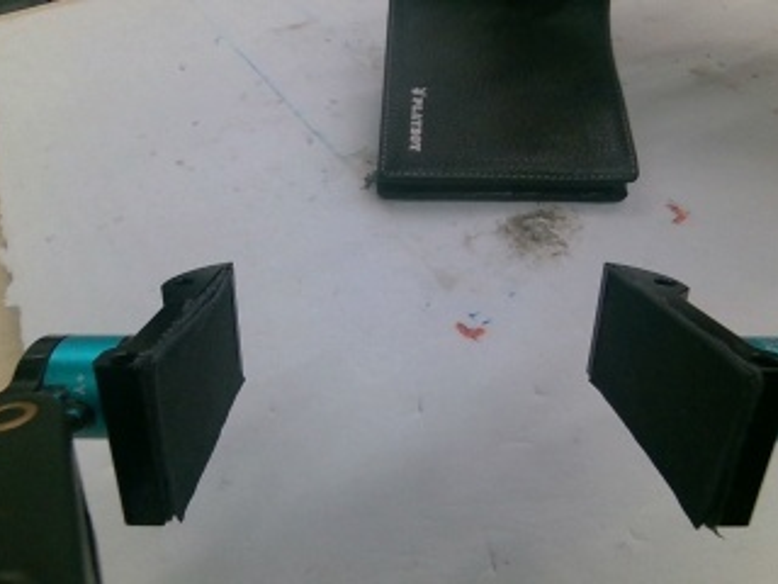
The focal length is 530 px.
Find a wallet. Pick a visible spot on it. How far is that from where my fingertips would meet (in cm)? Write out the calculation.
Where the fingertips would meet: pixel (417, 321), depth: about 11.2 cm
Wallet: pixel (506, 103), depth: about 21.8 cm
Ahead = object depth - fingertip depth = 21.8 - 11.2 = 10.6 cm
Right of the fingertips: about 4.7 cm
Down from the fingertips: about -8.4 cm
Straight-line distance = sqrt(ahead^2 + right^2 + down^2) = sqrt(10.6^2 + 4.7^2 + (-8.4)^2) = 14.3 cm
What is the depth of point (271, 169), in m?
0.228
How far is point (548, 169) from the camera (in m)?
0.195
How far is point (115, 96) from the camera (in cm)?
27.6
